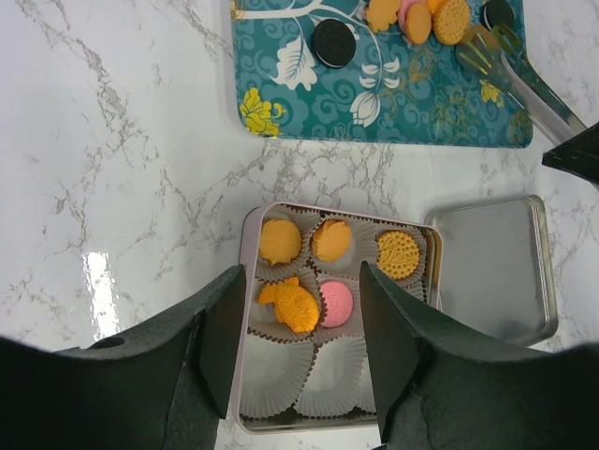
<question>How far do you reckon the tin at 496,272 is from the loose cookies at 451,19? In centimetres, please. Leave out the unit.</question>
<answer>29.9</answer>
<question>How far do you reckon the surface at 29,310 is from the surface at 422,228? In centimetres, please. Leave out the unit.</question>
<answer>33.7</answer>
<question>How far do you reckon the surface at 329,203 is from the surface at 584,235? In centimetres, please. Leave out the unit.</question>
<answer>40.2</answer>
<question>How far do you reckon the surface at 211,154 is from the surface at 452,235? In centimetres, please. Leave out the unit.</question>
<answer>28.3</answer>
<question>how far away is the tin at 496,272 from the camera in this shot
In centimetres, please. Leave out the unit.</question>
<answer>44.9</answer>
